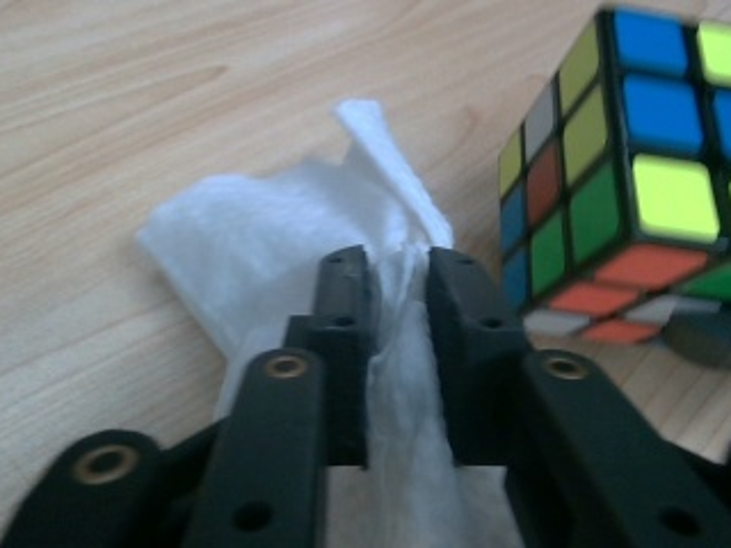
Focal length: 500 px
[request] Find which of the cube located at (665, 172) and the crumpled white tissue located at (254, 229) lies farther from the camera.
[reply] The crumpled white tissue.
[request] Estimate the distance from the camera to the spot at (421, 313).
[reply] Approx. 95 millimetres.
[request] distance between the cube located at (665, 172) and the crumpled white tissue located at (254, 229)?
[reply] Approx. 83 millimetres.
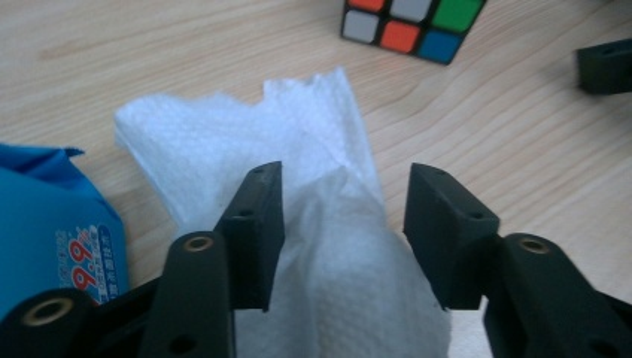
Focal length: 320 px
[request] Find which of the white tissue located at (298, 149) and the spot at (66, 121) lies farther from the camera.
[reply] The spot at (66, 121).
[request] Estimate the distance from the camera to the spot at (255, 88).
[reply] Approx. 147 millimetres.
[request] distance between the spot at (12, 170) and the white tissue located at (298, 149)?
[reply] Approx. 81 millimetres.
